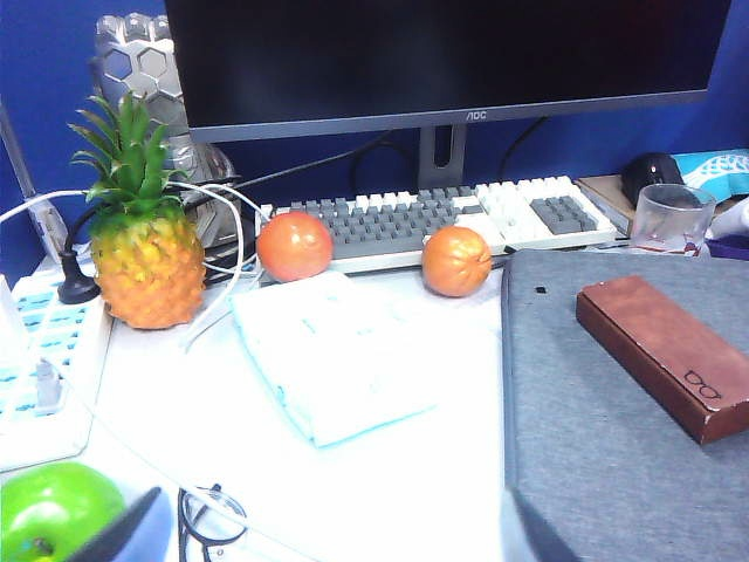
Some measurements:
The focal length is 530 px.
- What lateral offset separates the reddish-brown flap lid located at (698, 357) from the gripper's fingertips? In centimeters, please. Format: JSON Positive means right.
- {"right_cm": 24.2}
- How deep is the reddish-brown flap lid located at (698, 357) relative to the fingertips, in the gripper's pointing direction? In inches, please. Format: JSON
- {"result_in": 10.3}
